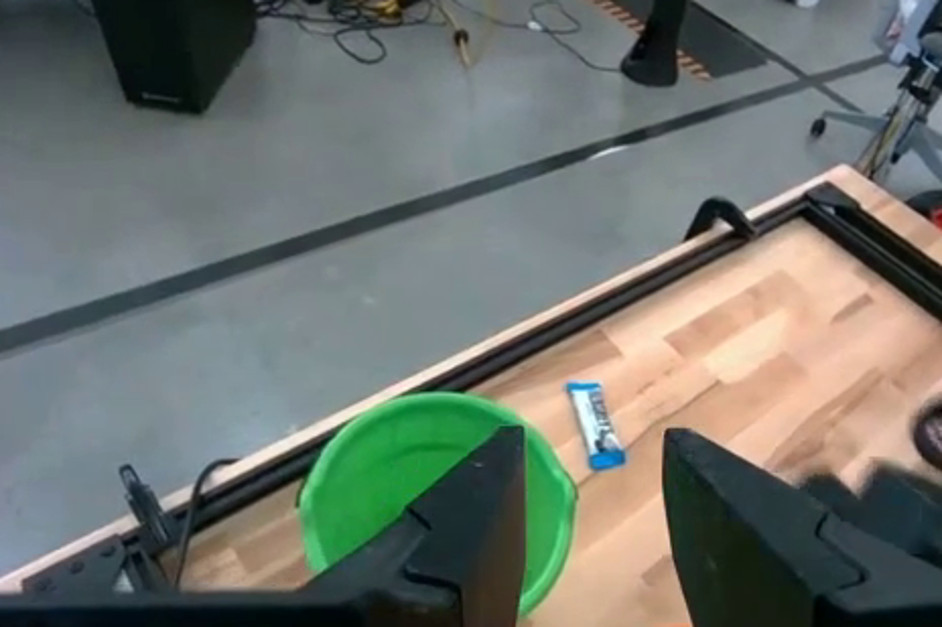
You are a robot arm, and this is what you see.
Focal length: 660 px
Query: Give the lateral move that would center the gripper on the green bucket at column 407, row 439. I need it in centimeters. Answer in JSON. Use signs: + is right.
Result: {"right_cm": -10}
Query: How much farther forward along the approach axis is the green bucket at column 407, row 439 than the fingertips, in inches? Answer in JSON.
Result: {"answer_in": 13}
